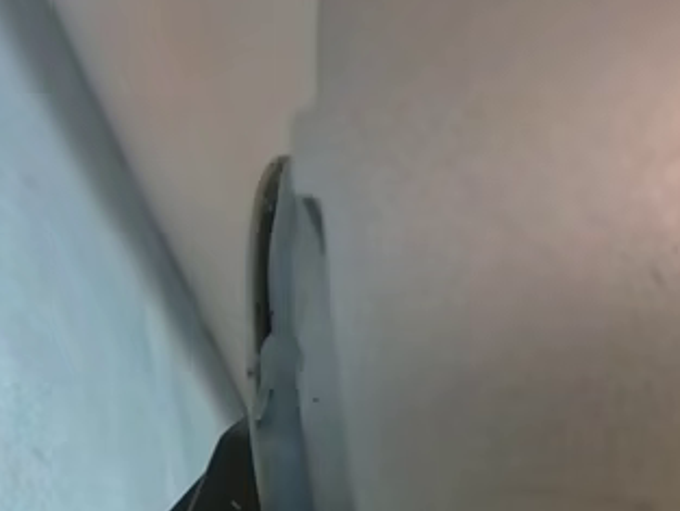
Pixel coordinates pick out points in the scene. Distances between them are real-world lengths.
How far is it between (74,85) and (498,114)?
541mm

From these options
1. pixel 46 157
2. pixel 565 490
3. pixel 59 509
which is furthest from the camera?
pixel 46 157

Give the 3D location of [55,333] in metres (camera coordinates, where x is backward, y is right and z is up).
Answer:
(-0.349, -0.109, -0.031)

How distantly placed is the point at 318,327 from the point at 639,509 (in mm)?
27

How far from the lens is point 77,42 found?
63.6 cm

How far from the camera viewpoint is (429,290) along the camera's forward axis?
2.37 inches

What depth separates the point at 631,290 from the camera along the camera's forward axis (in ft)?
0.190

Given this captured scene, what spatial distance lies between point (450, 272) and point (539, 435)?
1.3 cm

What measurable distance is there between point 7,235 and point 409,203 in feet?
0.995

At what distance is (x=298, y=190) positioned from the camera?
0.065 metres

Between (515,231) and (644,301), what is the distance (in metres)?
0.010

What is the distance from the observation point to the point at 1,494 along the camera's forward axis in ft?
0.822

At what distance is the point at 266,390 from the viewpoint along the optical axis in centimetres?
7.2

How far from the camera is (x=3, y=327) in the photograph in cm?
30.0

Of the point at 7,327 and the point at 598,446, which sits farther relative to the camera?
the point at 7,327

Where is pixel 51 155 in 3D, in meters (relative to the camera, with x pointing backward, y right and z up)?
(-0.442, -0.137, 0.047)

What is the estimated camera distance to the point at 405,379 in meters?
0.059

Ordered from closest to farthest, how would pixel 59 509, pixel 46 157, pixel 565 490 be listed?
pixel 565 490, pixel 59 509, pixel 46 157

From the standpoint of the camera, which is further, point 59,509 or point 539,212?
point 59,509

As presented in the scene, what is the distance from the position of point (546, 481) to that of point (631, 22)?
0.036 metres

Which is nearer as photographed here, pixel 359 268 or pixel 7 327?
pixel 359 268

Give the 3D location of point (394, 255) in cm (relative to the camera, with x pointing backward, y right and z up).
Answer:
(-6.1, 0.4, 0.0)

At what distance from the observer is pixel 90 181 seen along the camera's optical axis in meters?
0.501
